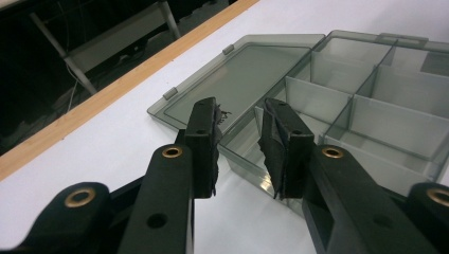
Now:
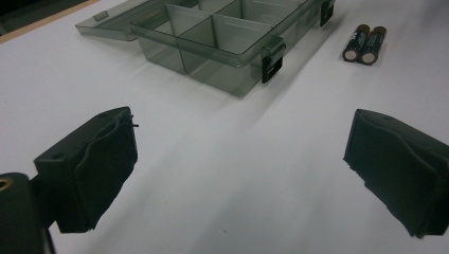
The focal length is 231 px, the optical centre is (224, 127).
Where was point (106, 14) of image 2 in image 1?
[175, 90]
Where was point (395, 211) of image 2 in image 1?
on the gripper
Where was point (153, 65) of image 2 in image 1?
[240, 179]
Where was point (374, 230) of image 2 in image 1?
out of view
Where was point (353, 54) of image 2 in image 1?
out of view
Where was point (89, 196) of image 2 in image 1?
on the gripper
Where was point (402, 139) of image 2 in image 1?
on the gripper
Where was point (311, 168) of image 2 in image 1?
out of view
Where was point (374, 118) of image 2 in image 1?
on the gripper
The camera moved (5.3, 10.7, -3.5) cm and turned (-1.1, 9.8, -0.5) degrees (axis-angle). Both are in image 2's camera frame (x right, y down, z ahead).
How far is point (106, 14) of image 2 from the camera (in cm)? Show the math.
In image 1: (175, 90)
Lens distortion: small
Without the rotation = (175, 90) rotated by (1.1, -9.8, 0.5) degrees = (132, 83)
Parallax in y = 83 - 14 = 69 px
Pixels from centre = 83 - 127 = -44 px
Depth = (focal length · move down - pixels from centre · move ahead) / parallax = (231 · 10.7 - (-44) · (-3.5)) / 69 = (2471.7 - 154) / 69 = 2317.7 / 69 = 33.6 cm
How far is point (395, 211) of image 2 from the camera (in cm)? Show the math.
In image 1: it moves with the camera, so can't triangulate
Estimated depth ≈ 7.2 cm
